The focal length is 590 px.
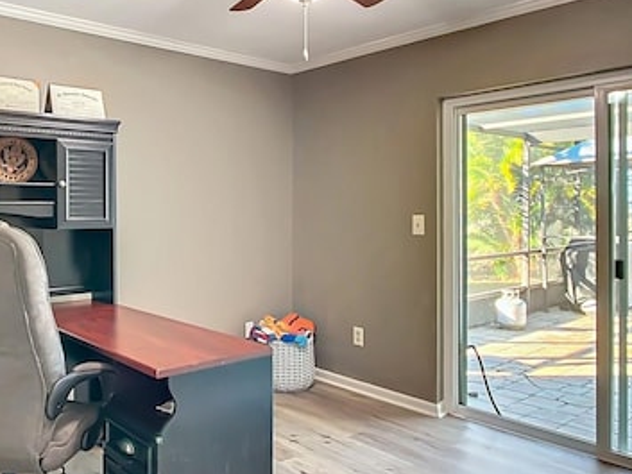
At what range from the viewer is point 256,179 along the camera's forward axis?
4.36 meters

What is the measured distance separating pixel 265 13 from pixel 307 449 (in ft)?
7.88

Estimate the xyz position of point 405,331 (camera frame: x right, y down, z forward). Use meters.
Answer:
(0.55, 0.60, 3.99)

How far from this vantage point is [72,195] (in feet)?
9.55

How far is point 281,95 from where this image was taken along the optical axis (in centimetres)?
450

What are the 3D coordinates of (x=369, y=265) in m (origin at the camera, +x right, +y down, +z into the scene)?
(0.34, 0.19, 4.15)

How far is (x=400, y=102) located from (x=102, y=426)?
9.03 ft

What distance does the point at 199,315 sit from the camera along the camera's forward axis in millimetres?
4015

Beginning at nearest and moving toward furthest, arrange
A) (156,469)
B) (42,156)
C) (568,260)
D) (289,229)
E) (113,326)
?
(156,469) < (113,326) < (42,156) < (568,260) < (289,229)

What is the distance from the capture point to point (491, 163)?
3748mm

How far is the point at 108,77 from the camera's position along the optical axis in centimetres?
342

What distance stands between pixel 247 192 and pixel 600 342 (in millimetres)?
2332

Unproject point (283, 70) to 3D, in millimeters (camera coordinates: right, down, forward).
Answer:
(-258, -1273, 4456)

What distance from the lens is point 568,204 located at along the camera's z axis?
136 inches

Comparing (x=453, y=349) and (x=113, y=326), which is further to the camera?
(x=453, y=349)

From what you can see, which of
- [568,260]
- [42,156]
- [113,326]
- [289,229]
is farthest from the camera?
[289,229]

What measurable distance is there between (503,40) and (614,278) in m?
1.39

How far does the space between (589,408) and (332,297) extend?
1.71 meters

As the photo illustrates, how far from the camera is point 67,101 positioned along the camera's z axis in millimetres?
2925

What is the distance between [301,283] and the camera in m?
4.61

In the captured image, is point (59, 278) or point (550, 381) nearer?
point (59, 278)

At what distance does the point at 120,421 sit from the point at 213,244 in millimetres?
2119

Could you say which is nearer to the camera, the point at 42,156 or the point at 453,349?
the point at 42,156
